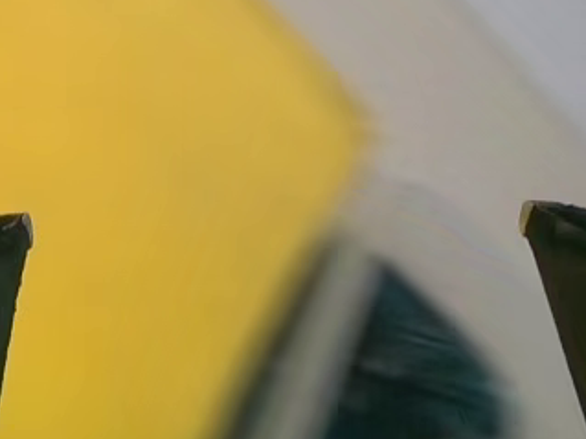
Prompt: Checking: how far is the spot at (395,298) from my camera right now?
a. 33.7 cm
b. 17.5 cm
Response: a. 33.7 cm

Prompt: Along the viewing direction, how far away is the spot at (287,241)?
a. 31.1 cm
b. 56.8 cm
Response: a. 31.1 cm

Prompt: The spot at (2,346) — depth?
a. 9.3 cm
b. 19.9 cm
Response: a. 9.3 cm

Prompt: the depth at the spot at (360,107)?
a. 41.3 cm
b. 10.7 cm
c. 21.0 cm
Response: a. 41.3 cm

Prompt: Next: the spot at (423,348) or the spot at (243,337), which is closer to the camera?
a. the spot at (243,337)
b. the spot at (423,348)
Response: a. the spot at (243,337)

